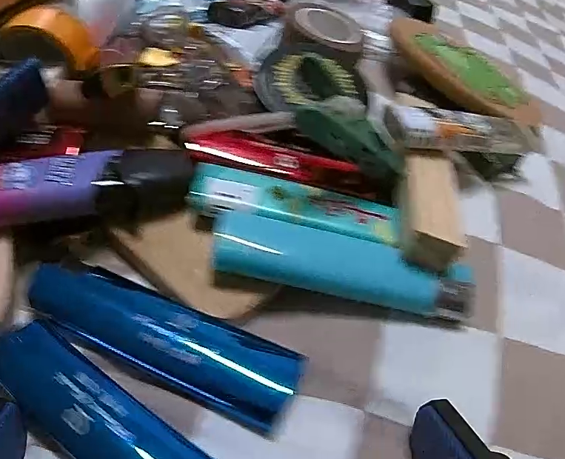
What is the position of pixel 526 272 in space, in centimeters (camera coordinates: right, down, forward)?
(9.2, 1.4, 15.4)

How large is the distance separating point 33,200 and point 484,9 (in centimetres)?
40.6

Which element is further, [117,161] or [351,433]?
[117,161]

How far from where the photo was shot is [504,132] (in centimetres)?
17.8

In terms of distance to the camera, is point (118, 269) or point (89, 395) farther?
point (118, 269)

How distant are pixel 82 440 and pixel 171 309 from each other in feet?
0.14

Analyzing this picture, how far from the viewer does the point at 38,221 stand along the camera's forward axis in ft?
0.41

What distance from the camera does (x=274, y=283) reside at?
0.424 ft

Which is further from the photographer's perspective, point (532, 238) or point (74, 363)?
point (532, 238)

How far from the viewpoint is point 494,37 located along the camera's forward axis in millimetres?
315

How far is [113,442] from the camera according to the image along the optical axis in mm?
89

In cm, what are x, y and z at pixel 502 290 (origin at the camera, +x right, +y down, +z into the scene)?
(7.8, 1.9, 14.6)

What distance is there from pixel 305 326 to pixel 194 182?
5.7 cm

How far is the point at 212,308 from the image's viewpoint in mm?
126

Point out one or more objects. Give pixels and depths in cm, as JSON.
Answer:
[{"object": "orange tape roll", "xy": [51, 35], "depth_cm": 15.4}, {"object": "brown-and-white checked blanket", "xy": [551, 354], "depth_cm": 13.1}, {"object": "turquoise lighter-shaped case", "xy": [336, 266], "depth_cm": 12.9}, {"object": "purple oblong case", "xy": [25, 191], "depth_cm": 12.0}]

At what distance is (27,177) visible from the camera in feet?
0.40

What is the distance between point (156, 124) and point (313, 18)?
98 millimetres

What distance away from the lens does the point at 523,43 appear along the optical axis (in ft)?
1.06
